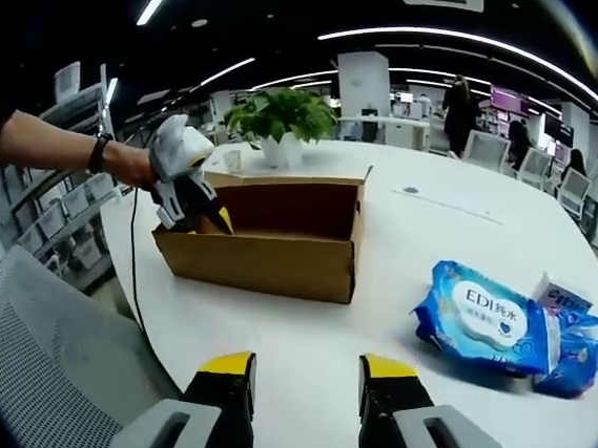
Query: How far is the blue wipes pack at column 486, row 318 from me, looking through this camera (mm)?
Result: 149 millimeters
Query: Which has the lower depth value, the whole box at column 264, row 244 or the potted plant at column 283, row 124?
Result: the whole box
Query: depth from camera for the white round table at column 411, row 224
Use mm.
Result: 379 millimeters
Query: Estimate, in the real 3D scene, the distance from the blue wipes pack at column 486, row 318 to the white round table at column 411, row 224. Use mm.
Result: 248 millimeters
Query: Tell me the distance from the viewpoint to the point at column 157, row 362. Use mm.
Result: 187 millimeters
Query: Can you estimate how far the potted plant at column 283, row 124 is from the point at column 284, row 162 (mm)?
Result: 165 millimeters
